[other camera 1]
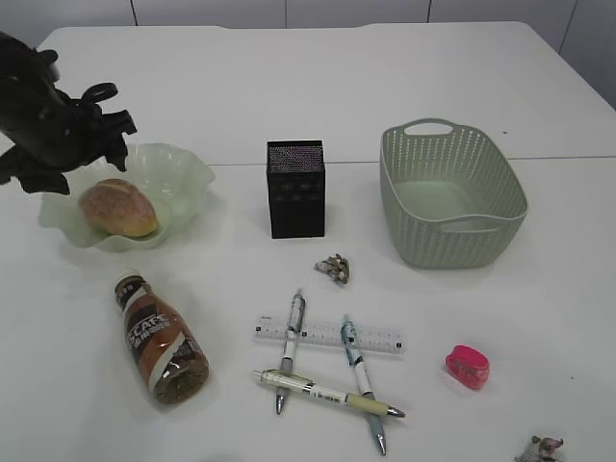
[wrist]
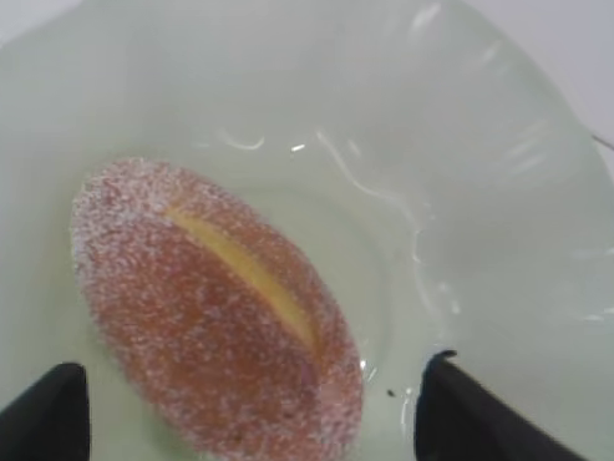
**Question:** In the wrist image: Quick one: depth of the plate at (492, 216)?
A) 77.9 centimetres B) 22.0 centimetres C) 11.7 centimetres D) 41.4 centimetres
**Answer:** B

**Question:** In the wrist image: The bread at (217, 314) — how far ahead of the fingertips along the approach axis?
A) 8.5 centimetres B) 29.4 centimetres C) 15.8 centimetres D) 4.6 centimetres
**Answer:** D

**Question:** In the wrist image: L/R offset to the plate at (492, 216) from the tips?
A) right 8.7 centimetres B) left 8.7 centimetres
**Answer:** A

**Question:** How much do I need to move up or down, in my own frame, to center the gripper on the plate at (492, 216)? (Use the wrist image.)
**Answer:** Up 0.3 centimetres.

